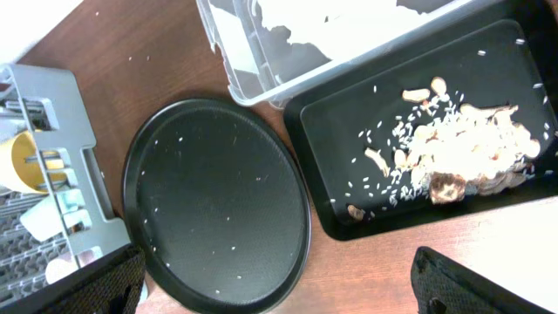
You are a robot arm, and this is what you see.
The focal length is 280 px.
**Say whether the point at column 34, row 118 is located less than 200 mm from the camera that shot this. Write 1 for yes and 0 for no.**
0

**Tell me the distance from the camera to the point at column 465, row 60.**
305 mm, roughly.

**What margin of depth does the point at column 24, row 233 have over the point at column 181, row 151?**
Around 180 mm, I think.

